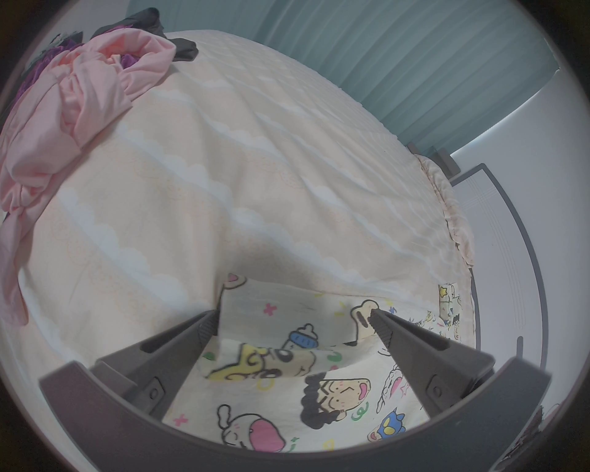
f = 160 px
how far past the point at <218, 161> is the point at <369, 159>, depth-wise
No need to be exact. 7 inches.
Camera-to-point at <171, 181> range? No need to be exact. 4 inches.
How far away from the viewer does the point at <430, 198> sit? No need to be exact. 22 inches.
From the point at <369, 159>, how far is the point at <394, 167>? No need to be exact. 6 inches.
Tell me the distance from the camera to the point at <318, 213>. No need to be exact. 6 inches.
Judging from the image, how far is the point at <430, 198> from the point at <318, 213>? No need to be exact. 28 inches.
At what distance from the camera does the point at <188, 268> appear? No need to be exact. 3 inches.
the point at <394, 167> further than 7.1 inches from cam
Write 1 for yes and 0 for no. 1
